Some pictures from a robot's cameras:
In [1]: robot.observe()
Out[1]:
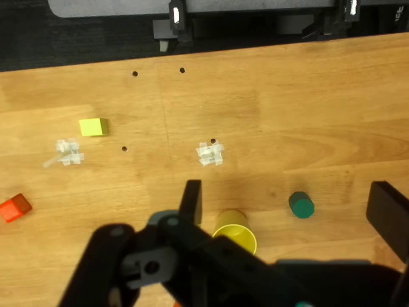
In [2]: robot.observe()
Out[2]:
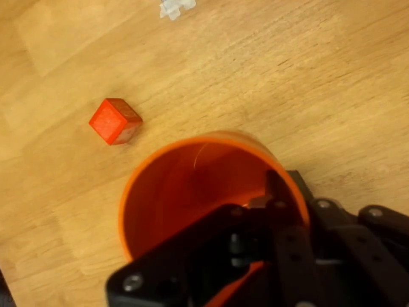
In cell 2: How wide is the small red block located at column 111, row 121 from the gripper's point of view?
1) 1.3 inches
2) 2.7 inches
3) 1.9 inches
3
